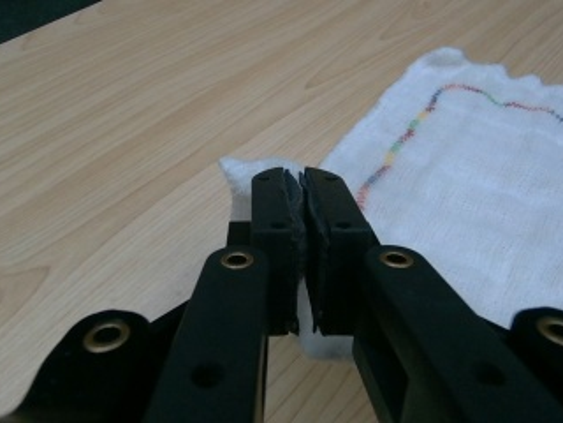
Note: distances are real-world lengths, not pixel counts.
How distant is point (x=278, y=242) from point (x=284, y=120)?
0.153 m
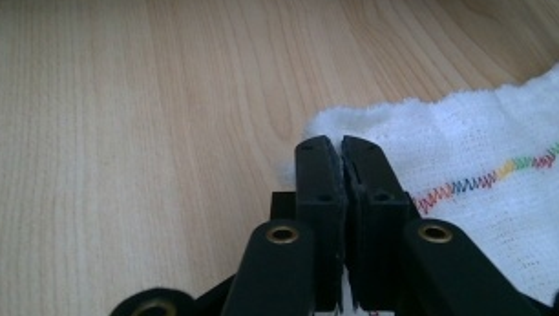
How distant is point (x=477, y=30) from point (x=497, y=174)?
0.089 m
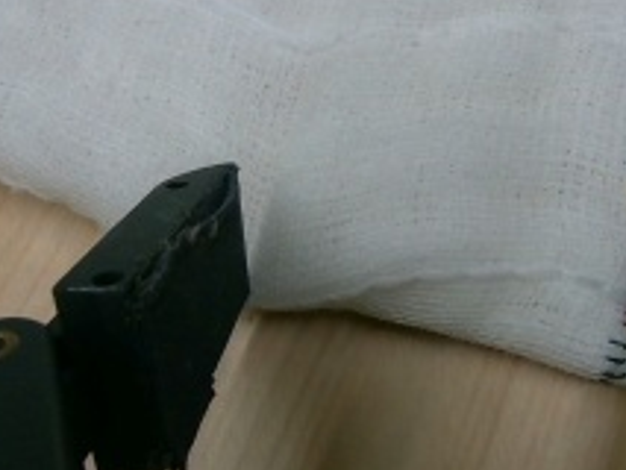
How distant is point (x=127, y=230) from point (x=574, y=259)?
0.068 m
